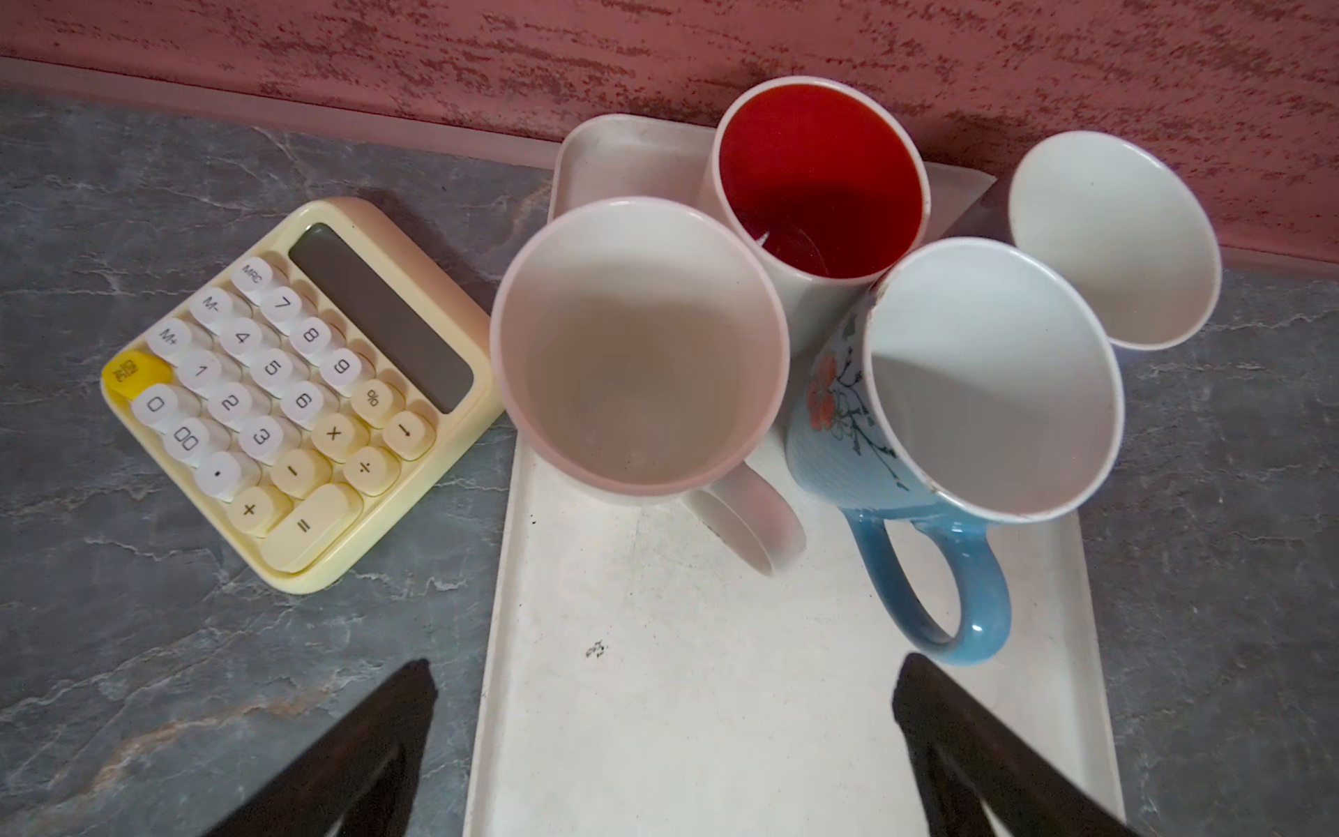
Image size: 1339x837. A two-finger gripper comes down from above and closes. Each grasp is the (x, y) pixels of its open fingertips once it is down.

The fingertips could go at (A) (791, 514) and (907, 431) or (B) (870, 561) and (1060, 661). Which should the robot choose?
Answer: A

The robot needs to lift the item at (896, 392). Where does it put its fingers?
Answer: [[795, 366], [1016, 531]]

